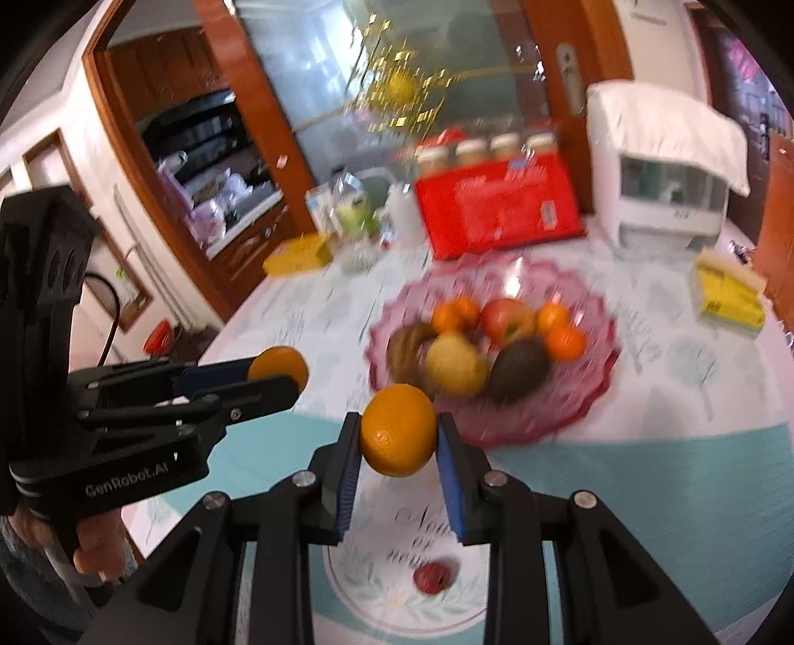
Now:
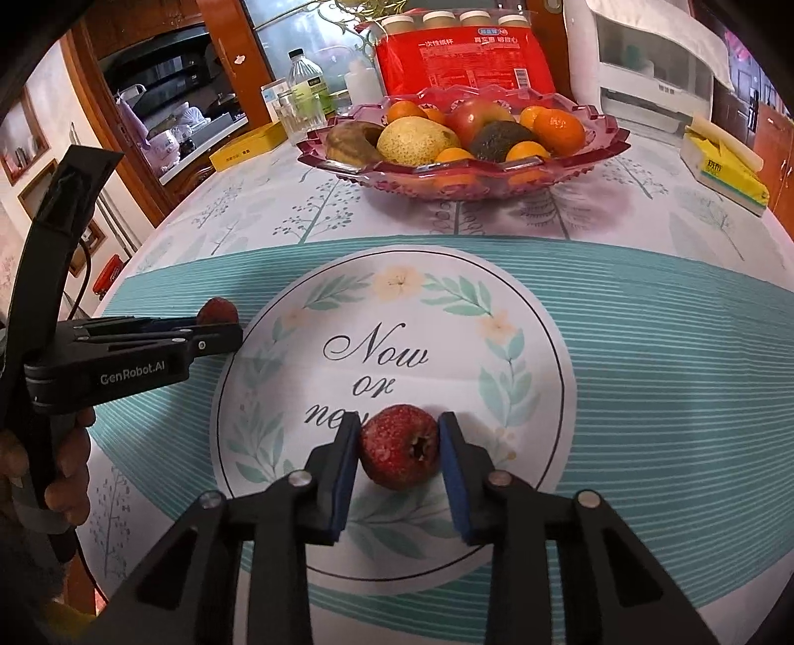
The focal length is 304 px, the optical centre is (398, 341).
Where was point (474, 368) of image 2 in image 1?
hidden
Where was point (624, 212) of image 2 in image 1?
[609, 401]
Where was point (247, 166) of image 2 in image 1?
[303, 288]
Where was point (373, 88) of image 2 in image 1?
[414, 218]
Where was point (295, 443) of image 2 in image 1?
[381, 568]
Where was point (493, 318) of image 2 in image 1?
hidden
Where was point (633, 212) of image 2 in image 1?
[617, 398]
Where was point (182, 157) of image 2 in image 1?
[228, 229]
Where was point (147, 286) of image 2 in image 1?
hidden
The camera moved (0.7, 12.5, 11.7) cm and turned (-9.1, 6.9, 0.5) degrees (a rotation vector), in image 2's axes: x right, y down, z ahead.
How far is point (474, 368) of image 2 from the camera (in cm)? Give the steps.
In image 1: hidden, so can't triangulate
Depth by eye ≈ 14.2 cm
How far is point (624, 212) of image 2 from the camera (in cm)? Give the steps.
In image 1: (609, 401)
Lens distortion: too large to triangulate
Depth by eye ≈ 18.3 cm
